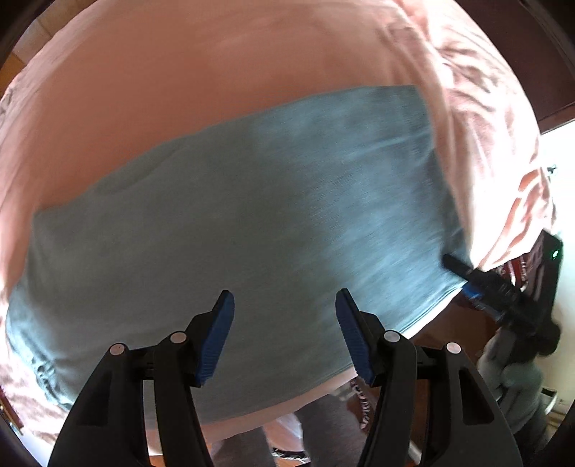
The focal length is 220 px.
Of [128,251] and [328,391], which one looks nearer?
[128,251]

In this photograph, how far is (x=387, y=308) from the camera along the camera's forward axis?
180 millimetres

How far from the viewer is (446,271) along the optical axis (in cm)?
19.3

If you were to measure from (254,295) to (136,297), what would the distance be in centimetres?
9.1

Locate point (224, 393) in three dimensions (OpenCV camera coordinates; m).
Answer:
(-0.052, 0.133, 0.152)

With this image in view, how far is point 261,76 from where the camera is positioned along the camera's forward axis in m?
0.155

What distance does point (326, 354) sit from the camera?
6.77 inches

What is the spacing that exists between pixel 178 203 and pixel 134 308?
0.088 metres

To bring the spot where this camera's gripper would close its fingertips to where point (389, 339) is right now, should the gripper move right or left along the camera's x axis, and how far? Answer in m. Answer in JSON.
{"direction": "right", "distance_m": 0.039}

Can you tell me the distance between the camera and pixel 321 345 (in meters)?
0.169

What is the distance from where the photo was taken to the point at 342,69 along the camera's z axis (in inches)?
6.72

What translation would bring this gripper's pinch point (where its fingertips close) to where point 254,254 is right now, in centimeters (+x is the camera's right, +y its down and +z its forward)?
(-2.1, -2.4, 2.2)

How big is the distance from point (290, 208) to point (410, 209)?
111 millimetres

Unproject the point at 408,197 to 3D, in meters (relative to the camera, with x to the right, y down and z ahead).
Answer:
(0.111, -0.037, 0.177)

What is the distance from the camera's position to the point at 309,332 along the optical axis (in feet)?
0.541

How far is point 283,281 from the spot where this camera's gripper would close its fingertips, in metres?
0.027

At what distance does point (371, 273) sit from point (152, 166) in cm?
18.8

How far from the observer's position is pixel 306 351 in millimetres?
166

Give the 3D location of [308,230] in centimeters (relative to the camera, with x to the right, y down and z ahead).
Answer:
(1.7, -0.5, 16.0)

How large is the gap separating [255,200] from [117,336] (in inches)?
6.37

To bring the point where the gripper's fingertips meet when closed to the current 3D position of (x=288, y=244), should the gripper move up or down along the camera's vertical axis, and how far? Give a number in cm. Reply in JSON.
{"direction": "up", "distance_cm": 3.0}

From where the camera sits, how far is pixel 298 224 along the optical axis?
0.519 ft

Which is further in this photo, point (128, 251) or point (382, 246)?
point (382, 246)

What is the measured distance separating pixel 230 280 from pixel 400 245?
143 mm
